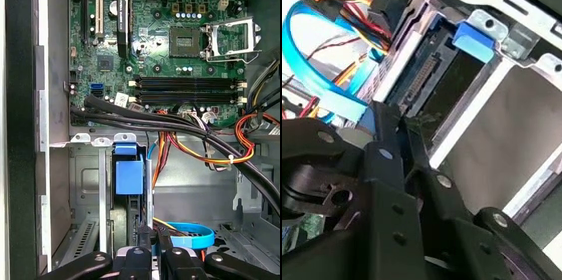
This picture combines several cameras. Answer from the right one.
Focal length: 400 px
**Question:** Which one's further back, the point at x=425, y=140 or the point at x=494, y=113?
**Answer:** The point at x=494, y=113

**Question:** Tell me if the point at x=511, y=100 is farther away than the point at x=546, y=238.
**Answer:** Yes

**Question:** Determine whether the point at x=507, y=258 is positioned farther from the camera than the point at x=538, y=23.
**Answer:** No

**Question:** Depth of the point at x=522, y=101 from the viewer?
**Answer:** 27.3 centimetres

